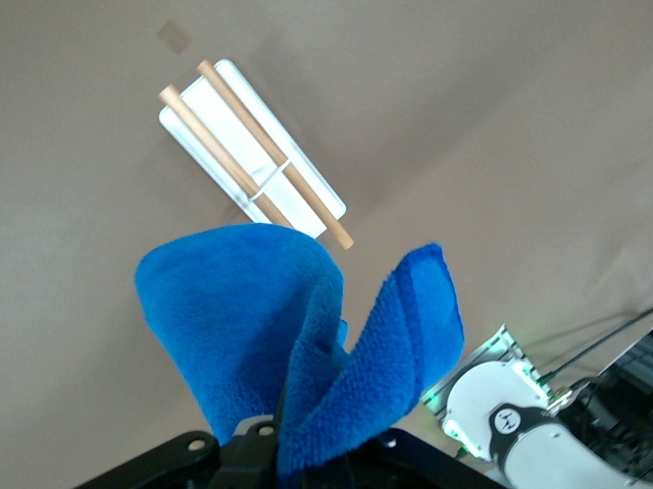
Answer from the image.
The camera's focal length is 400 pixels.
[INFO] closer to camera (the surface at <585, 121> vs the surface at <387, 446>): The surface at <387, 446>
[INFO] distance camera to the surface at <132, 292>: 511 millimeters
[INFO] camera range to the surface at <199, 419>: 589 millimeters
[INFO] front-most of the surface at <365, 236>, the surface at <270, 72>: The surface at <270, 72>
[INFO] the surface at <52, 402> camera depth: 528 millimeters
[INFO] the surface at <52, 402> to the surface at <132, 292> dist: 191 millimeters
